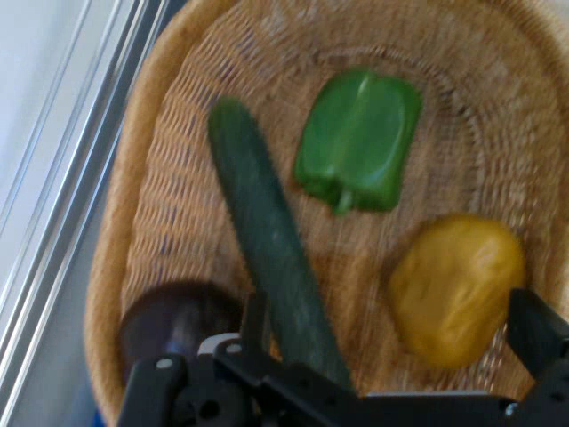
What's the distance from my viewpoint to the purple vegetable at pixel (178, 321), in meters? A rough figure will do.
0.31 meters
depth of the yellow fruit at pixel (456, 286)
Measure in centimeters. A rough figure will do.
29 centimeters
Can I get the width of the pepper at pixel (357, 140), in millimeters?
60 millimeters
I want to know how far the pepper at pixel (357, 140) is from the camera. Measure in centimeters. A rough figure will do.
30 centimeters
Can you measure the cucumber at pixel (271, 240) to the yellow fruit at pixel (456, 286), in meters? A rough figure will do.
0.11 meters
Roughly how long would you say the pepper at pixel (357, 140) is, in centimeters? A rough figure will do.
9 centimeters
